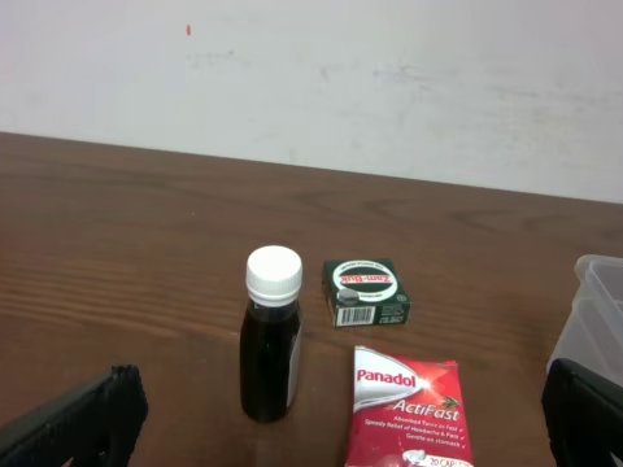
Prompt: Point (588,138) and point (292,420): which one is nearer to the camera? Tell me briefly.
Response: Point (292,420) is nearer the lens.

Prompt: closer to camera: point (13,84) or point (325,359)? Tell me briefly.
Response: Should be point (325,359).

Prompt: Looking at this photo, what's the depth of point (247,445), in centimeters? Round it. Tell me briefly.
Response: I'd say 25 centimeters.

Prompt: Using depth, how far is point (227,170) from point (292,420), in centimeters? Round it. Tell me briefly.
Response: Straight line: 39 centimeters.

Prompt: Range to point (556,145), in centimeters? Round it. Tell me briefly.
Response: 55 centimeters, roughly.

Prompt: How far back from the lens is point (227,170), in centimeters? Round it. Tell me briefly.
Response: I'd estimate 59 centimeters.

